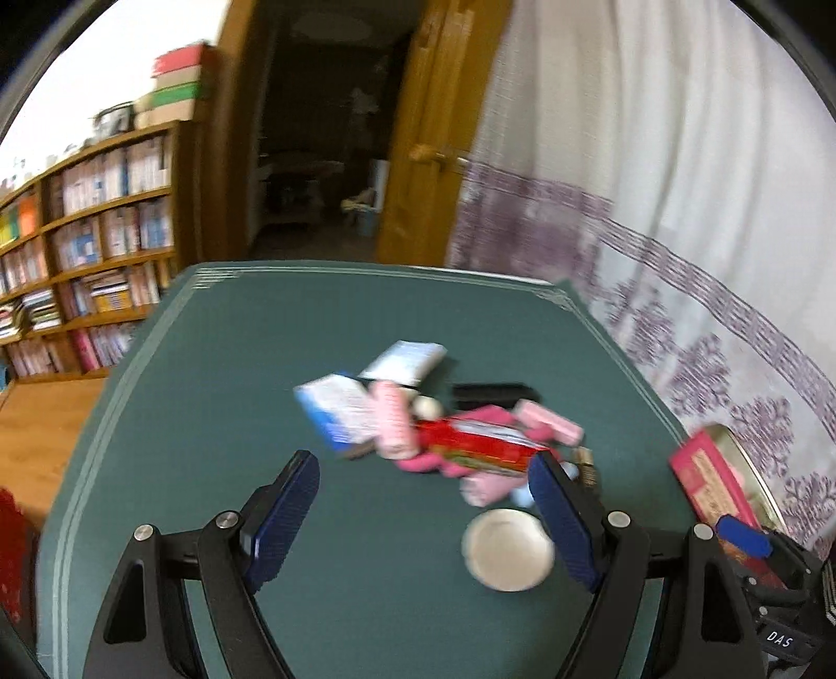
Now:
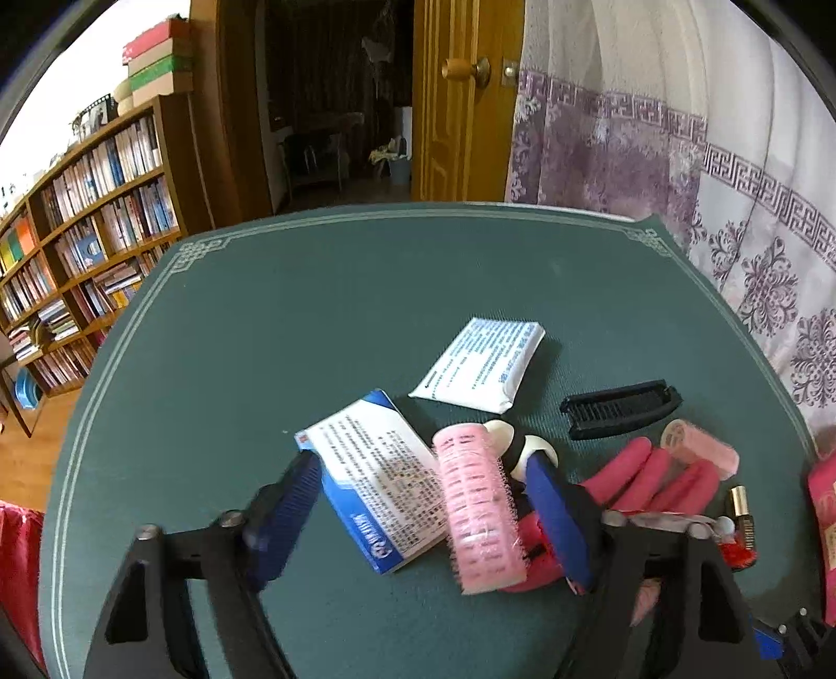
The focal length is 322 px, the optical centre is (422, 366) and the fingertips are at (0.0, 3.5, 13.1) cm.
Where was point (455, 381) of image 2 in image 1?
[385, 369]
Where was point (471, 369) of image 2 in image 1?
[394, 364]
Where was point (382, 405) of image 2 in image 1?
[345, 376]
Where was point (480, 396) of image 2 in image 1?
[399, 377]
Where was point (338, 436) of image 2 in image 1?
[319, 388]
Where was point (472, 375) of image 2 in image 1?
[395, 367]
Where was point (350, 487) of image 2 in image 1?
[325, 411]
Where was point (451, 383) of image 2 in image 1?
[382, 370]
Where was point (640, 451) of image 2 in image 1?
[493, 410]
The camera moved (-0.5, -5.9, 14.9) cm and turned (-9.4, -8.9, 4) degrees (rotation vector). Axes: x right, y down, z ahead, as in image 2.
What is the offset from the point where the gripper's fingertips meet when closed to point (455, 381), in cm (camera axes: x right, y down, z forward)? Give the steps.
Match in image 1: (385, 369)
Lens distortion: small
Without the rotation = (385, 369) rotated by (9.4, 8.9, -4) degrees = (434, 317)
Disparity in y = 317 − 381 = -64 px
Pixels from centre = 317 − 366 = -49 px
Depth = (focal length × move down − pixels from centre × move ahead) ÷ disparity = (322 × (-5.9) − (-49) × 14.9) ÷ (-64) = (-1899.8 − (-730.1)) ÷ (-64) = -1169.7 ÷ (-64) = 18.3 cm
Right of the camera = (x − centre x) × depth ÷ focal length = (455 − 422) × 18.3 ÷ 322 = 1.9 cm
Down from the camera = (y − centre y) × depth ÷ focal length = (381 − 366) × 18.3 ÷ 322 = 0.9 cm
Offset = (right, down, depth) − fingertips = (1.9, 0.9, 18.3) − (0.0, 3.5, 13.1) = (1.9, -2.6, 5.2) cm
Between the fingers? no
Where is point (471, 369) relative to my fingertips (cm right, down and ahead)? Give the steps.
Match in image 1: (394, 364)
Lens distortion: small
Without the rotation = (394, 364) rotated by (9.4, 8.9, -4) degrees = (442, 311)
Disparity in y = 311 − 369 = -58 px
Pixels from centre = 311 − 366 = -55 px
Depth = (focal length × move down − pixels from centre × move ahead) ÷ disparity = (322 × (-5.9) − (-55) × 14.9) ÷ (-58) = (-1899.8 − (-819.5)) ÷ (-58) = -1080.3 ÷ (-58) = 18.6 cm
Right of the camera = (x − centre x) × depth ÷ focal length = (471 − 422) × 18.6 ÷ 322 = 2.8 cm
Down from the camera = (y − centre y) × depth ÷ focal length = (369 − 366) × 18.6 ÷ 322 = 0.2 cm
Offset = (right, down, depth) − fingertips = (2.8, 0.2, 18.6) − (0.0, 3.5, 13.1) = (2.8, -3.3, 5.5) cm
Between the fingers? no
